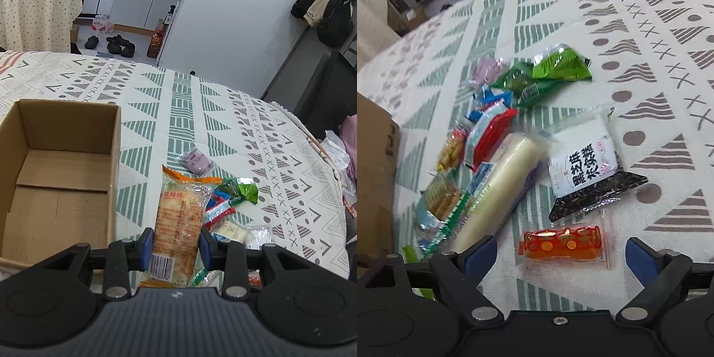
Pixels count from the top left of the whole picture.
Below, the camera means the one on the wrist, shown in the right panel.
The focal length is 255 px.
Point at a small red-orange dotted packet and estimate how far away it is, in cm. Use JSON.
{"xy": [565, 244], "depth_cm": 13.7}
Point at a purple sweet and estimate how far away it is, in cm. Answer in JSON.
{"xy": [487, 70], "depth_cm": 24.7}
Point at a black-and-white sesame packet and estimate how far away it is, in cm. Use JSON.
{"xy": [587, 162], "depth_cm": 15.5}
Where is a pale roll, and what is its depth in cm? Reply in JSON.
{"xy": [502, 189], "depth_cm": 16.6}
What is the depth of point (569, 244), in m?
0.136
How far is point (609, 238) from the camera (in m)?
0.159
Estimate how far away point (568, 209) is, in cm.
16.2
